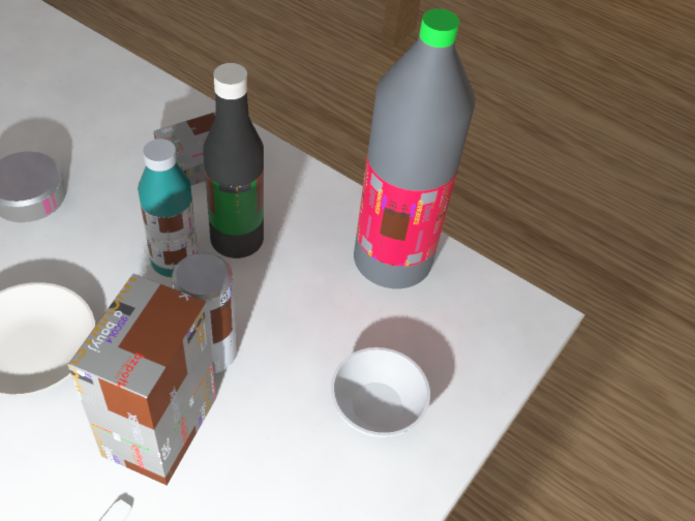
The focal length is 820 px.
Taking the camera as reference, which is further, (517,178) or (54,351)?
(517,178)

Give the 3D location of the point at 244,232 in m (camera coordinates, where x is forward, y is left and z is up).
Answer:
(0.860, 0.109, 0.030)

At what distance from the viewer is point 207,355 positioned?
707 mm

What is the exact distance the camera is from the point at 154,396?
61.4 centimetres

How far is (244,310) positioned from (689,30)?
1.956 m

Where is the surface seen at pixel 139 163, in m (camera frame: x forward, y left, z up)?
(0.968, 0.250, 0.116)

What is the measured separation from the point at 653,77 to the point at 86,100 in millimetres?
1656

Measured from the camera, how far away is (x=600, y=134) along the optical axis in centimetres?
204.4

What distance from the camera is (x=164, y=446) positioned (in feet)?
2.233

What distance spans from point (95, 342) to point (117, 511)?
0.172m

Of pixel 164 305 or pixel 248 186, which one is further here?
pixel 248 186

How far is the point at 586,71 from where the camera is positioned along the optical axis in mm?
2193

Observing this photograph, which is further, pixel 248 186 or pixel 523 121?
pixel 523 121

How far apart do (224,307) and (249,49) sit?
1.556 m

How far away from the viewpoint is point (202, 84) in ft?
6.724

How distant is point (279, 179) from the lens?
3.185 feet

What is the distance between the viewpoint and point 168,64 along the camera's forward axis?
2.086 meters
